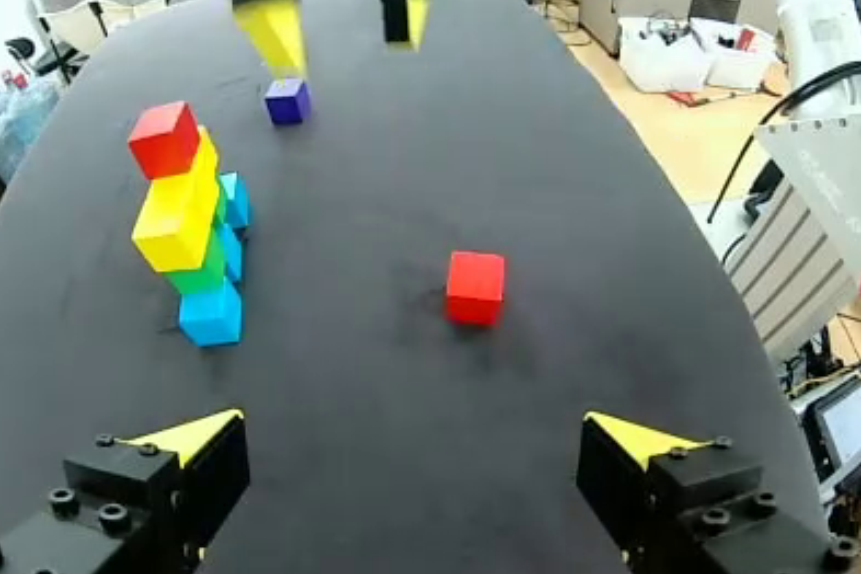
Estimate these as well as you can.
<question>Which wording, closer to or farther from, turns 'the purple cube @ <290, 104> is ___ the lens than the red cube @ <474, 272>' into a correct statement?</question>
<answer>farther from</answer>
<question>If the red cube @ <474, 272> were pushed toward the right edge of the photo, would it get horizontally farther from the yellow cube @ <178, 209>?</question>
<answer>yes</answer>
<question>If the purple cube @ <290, 104> should be pushed toward the red cube @ <474, 272>, do the fingers go on its right or left side in the camera image?</question>
<answer>left</answer>
<question>Which direction, left or right, would you tug the yellow cube @ <178, 209> to get it nearer the middle of the image?</question>
<answer>right</answer>
<question>Assuming identical actual sizes, which would cover fewer pixels: the red cube @ <474, 272> or the purple cube @ <290, 104>?</question>
<answer>the purple cube</answer>
<question>In photo terms, if a rope tied to the purple cube @ <290, 104> is pulled rightwards, does the purple cube @ <290, 104> move toward the centre or away from the centre?</question>
<answer>toward the centre</answer>
